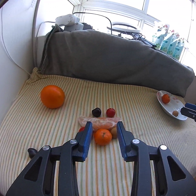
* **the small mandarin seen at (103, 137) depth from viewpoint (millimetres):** 170
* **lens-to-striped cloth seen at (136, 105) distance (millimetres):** 295
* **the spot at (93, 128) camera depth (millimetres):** 194
